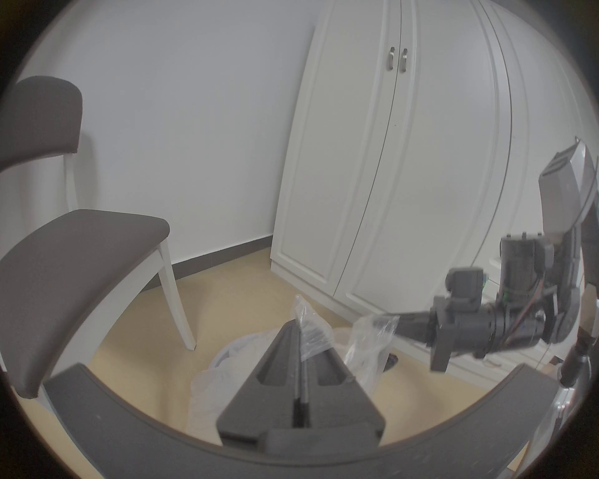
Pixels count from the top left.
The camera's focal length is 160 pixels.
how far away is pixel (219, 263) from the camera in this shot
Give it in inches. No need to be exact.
34 inches
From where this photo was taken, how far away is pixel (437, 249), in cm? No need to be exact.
41 centimeters
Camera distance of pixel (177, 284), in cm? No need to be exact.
64 centimeters
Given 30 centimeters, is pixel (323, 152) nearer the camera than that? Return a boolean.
false
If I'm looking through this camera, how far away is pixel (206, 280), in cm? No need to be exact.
73 centimeters
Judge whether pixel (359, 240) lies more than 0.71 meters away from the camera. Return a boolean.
false
